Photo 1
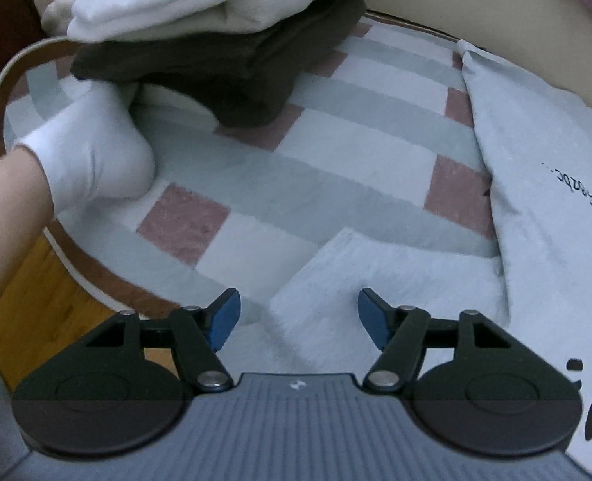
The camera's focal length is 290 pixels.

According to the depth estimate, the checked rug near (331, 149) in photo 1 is 24.2 cm from the camera.
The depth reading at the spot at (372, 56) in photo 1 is 32.9 cm.
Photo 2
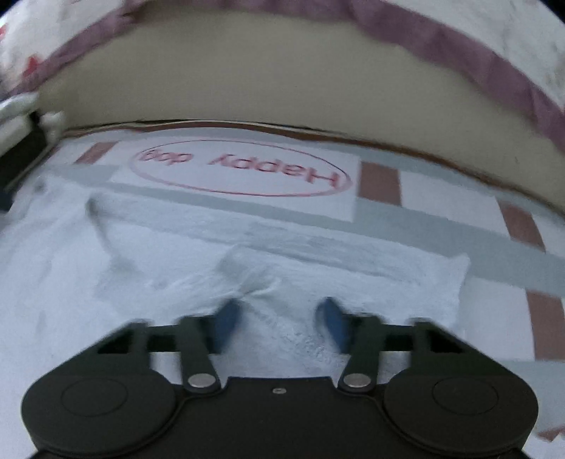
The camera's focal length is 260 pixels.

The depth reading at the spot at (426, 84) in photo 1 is 30.3 cm.
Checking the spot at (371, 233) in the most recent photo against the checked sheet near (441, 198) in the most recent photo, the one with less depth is the spot at (371, 233) in the most recent photo.
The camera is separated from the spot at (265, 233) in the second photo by 18.6 cm.
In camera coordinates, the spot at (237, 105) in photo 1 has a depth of 22.5 cm.
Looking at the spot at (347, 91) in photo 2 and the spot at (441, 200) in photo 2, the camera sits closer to the spot at (441, 200) in photo 2.
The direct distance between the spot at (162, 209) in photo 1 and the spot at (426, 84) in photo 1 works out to 33.2 cm.
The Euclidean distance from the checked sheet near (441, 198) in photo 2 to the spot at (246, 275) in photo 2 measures 20.4 cm.
